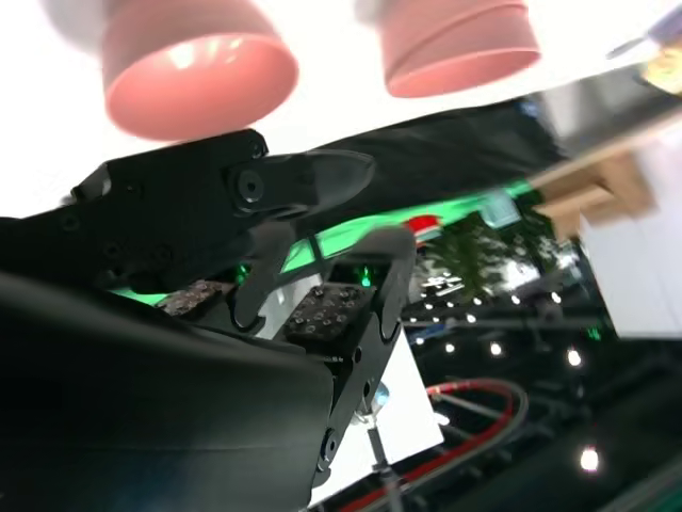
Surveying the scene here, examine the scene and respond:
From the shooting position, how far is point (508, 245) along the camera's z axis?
3.610m

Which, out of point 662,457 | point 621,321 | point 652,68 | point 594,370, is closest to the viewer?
point 652,68

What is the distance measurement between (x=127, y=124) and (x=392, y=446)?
68.72 inches

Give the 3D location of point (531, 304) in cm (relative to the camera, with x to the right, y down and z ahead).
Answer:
(223.6, 54.4, 499.3)

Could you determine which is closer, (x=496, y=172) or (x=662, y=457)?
(x=496, y=172)

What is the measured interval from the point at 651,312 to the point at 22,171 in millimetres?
2563

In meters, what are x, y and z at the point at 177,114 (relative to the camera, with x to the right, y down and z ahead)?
(-0.124, -0.107, 0.311)

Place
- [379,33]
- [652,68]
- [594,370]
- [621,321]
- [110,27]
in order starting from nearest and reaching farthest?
[110,27]
[379,33]
[652,68]
[621,321]
[594,370]

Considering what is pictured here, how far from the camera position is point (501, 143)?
1025mm

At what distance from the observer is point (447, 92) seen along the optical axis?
0.376 m

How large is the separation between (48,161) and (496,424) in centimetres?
463.3

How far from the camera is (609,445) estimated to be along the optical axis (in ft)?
11.630

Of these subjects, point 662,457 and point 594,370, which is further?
point 594,370

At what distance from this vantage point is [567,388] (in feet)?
13.900

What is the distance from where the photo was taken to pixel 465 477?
394.1 centimetres

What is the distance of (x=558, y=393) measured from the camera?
4250mm

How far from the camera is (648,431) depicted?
349.1cm

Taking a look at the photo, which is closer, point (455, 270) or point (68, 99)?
point (68, 99)

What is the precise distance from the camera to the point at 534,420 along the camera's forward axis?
4105 millimetres

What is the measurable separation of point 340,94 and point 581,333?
204.15 inches

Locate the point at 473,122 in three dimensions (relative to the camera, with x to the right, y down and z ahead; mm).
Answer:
(314, -330, 1011)

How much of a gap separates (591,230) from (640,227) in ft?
0.826

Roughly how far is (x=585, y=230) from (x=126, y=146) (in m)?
2.402
